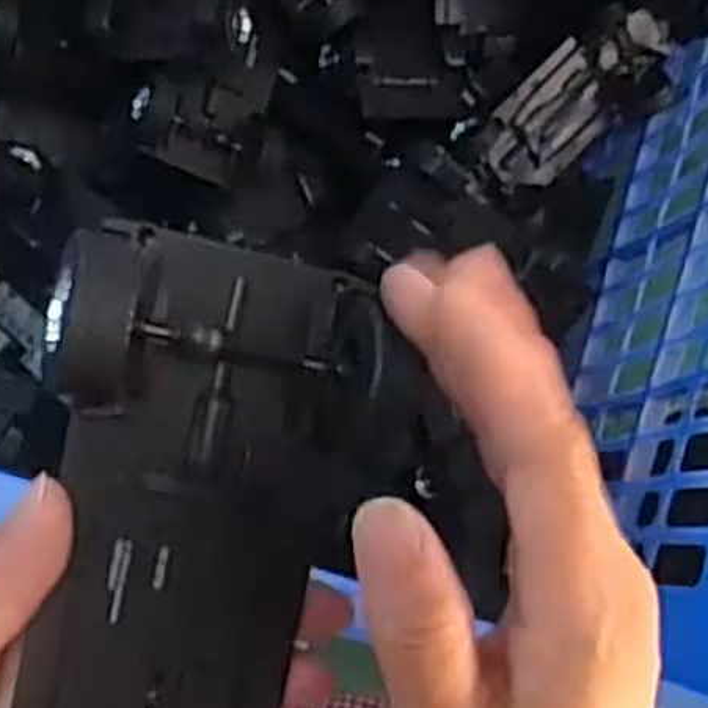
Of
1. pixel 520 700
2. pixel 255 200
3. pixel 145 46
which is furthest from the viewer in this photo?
pixel 255 200

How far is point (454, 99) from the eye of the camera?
2.358 feet

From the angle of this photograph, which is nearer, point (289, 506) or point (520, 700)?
point (520, 700)

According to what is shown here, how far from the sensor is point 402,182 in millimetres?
676

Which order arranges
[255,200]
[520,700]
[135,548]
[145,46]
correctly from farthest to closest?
1. [255,200]
2. [145,46]
3. [135,548]
4. [520,700]

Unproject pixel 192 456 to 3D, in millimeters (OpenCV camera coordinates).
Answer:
(-40, 25, 273)

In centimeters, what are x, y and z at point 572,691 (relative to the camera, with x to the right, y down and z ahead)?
(4.5, 7.0, 22.8)

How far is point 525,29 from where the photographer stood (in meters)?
0.76

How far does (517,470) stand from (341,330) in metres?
0.07

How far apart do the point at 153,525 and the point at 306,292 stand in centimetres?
7.0

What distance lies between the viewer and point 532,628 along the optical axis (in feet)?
0.76

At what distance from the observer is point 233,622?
11.00 inches

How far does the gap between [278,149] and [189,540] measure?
18.47 inches

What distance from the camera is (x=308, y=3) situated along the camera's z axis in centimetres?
65.6

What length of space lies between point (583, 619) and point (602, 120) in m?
0.60

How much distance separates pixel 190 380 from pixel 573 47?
556mm

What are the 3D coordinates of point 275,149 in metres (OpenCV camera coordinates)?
(-0.050, -0.129, 0.708)

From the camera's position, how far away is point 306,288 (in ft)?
0.93

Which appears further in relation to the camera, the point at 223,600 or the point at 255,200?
the point at 255,200

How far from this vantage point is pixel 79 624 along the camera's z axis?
0.27 meters

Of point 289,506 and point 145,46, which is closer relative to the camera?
point 289,506

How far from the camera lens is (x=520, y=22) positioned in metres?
0.75

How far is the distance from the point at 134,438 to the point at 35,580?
0.04m
